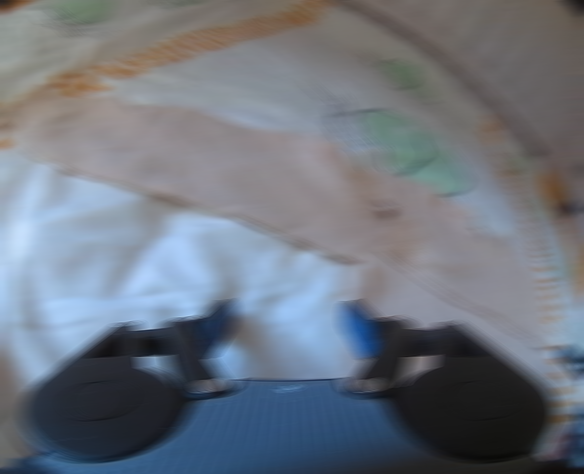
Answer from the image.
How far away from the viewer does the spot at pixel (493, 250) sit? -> About 12.1 inches.
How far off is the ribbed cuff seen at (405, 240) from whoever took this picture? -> 9.8 inches or so.
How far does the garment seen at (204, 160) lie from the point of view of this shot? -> Its depth is about 8.4 inches.
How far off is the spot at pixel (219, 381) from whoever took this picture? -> Around 2.4 inches.
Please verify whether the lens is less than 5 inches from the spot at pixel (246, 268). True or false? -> false
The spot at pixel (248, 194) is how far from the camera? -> The spot at pixel (248, 194) sits about 8.3 inches away.
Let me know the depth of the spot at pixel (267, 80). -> 14.0 inches or so.
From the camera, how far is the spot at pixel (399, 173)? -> 13.3 inches.
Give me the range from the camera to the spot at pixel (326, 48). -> Close to 22.9 inches.
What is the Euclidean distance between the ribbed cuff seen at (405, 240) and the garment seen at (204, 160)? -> Approximately 7.9 inches.
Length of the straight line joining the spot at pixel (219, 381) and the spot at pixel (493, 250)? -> Straight line: 15.6 inches.
